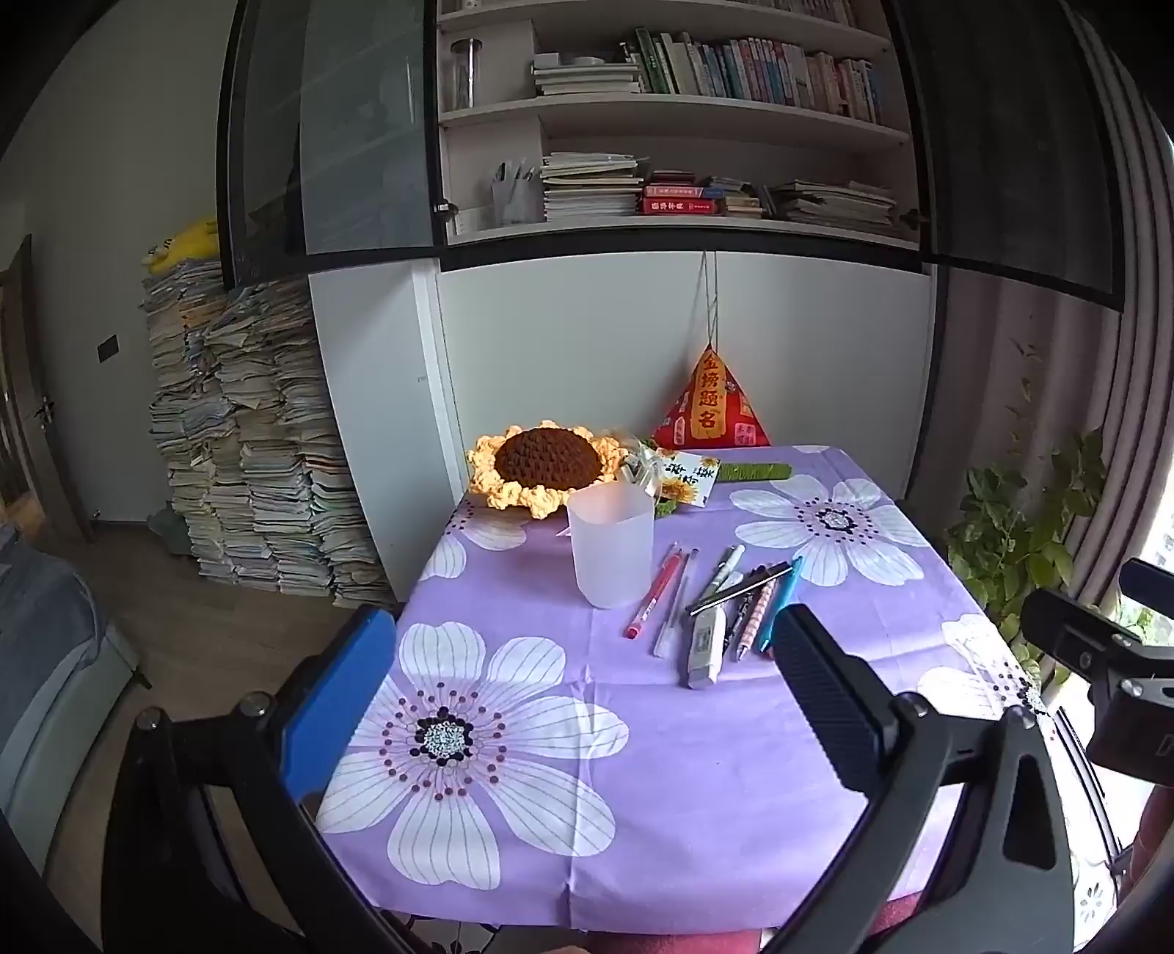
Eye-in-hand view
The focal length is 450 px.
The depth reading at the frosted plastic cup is 383mm.
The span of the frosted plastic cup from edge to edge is 69mm.
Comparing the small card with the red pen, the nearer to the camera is the red pen.
